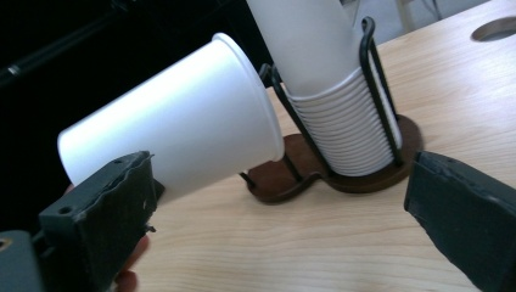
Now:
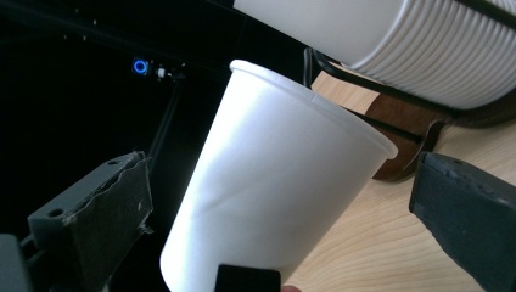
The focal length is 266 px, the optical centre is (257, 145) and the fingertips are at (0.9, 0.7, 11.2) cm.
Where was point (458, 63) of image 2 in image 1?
[351, 139]
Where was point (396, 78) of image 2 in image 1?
[313, 124]
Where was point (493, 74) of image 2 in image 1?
[363, 159]
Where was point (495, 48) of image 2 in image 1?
[373, 143]
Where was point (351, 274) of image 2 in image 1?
[190, 262]
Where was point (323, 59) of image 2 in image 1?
[276, 77]
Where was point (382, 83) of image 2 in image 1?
[303, 122]
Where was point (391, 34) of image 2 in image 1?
[328, 92]
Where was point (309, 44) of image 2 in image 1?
[274, 59]
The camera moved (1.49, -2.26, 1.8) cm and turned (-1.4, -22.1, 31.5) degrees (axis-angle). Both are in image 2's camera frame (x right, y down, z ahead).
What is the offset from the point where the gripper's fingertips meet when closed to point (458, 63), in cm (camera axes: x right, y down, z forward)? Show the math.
Same point in image 1: (351, 139)
Lens distortion: small
With the camera's turn undone = (351, 139) rotated by (1.4, 22.1, -31.5) degrees = (461, 38)
Shift in y = 38 − 63 = -25 px
Pixels from centre = 38 − 145 = -107 px
Depth = (focal length × move down − pixels from centre × move ahead) ÷ shift = (266 × (-2.26) − (-107) × 1.8) ÷ (-25) = (-601.16 − (-192.6)) ÷ (-25) = -408.56 ÷ (-25) = 16.3 cm
Right of the camera ≈ 12.5 cm
Down from the camera ≈ -5.1 cm
From the fingertips = (right, down, depth) − fingertips = (12.5, -5.1, 16.3) − (0.9, 0.7, 11.2) = (11.6, -5.8, 5.1) cm
Between the fingers? no
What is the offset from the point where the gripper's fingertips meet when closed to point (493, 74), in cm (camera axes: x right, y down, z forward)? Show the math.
Same point in image 1: (363, 159)
Lens distortion: small
With the camera's turn undone = (363, 159) rotated by (1.4, 22.1, -31.5) degrees = (493, 49)
Shift in y = 49 − 74 = -25 px
Pixels from centre = 49 − 145 = -96 px
Depth = (focal length × move down − pixels from centre × move ahead) ÷ shift = (266 × (-2.26) − (-96) × 1.8) ÷ (-25) = (-601.16 − (-172.8)) ÷ (-25) = -428.36 ÷ (-25) = 17.1 cm
Right of the camera ≈ 15.4 cm
Down from the camera ≈ -4.6 cm
From the fingertips = (right, down, depth) − fingertips = (15.4, -4.6, 17.1) − (0.9, 0.7, 11.2) = (14.5, -5.3, 5.9) cm
Between the fingers? no
